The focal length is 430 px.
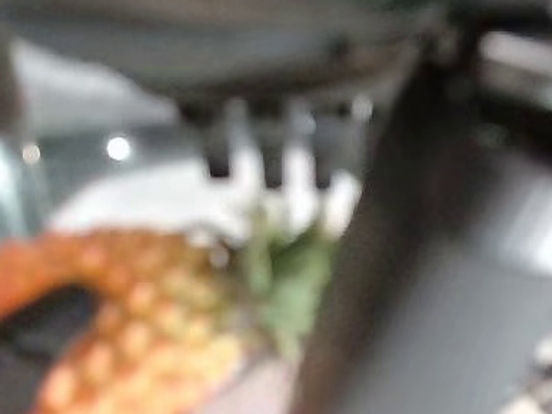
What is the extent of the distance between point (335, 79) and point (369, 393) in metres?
0.053

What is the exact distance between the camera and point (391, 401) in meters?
0.068

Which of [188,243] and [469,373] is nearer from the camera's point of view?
[469,373]

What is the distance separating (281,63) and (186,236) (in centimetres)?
13.8

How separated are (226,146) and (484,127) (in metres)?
0.114

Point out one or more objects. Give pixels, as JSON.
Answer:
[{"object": "pineapple", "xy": [112, 330]}]

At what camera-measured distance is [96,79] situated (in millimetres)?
221

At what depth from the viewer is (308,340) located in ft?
0.270

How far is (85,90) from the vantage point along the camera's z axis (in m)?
0.224

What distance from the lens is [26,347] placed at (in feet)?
0.478

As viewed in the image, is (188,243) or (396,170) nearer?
(396,170)

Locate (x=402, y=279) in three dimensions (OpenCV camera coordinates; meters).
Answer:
(0.018, 0.010, 0.059)

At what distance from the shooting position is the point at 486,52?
0.174 feet

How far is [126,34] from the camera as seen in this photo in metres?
0.060

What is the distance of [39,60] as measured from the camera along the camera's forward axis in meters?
0.202

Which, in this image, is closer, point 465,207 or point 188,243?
point 465,207

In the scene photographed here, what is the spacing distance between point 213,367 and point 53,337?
6.3cm

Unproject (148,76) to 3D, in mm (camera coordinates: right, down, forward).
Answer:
(-21, -21, 74)
